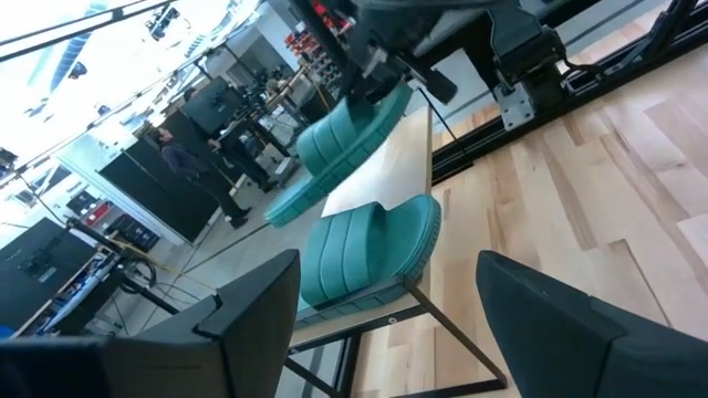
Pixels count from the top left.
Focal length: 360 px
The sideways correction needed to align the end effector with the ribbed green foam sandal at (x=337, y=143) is 1.3 in left.
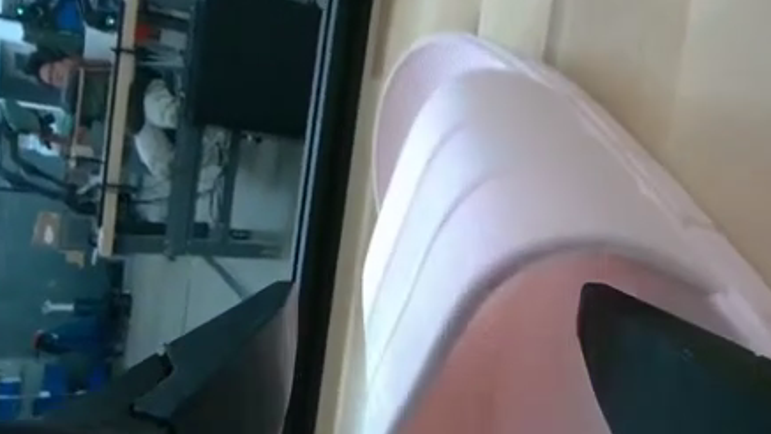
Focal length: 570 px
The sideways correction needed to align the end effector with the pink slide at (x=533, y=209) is 0.7 in right.
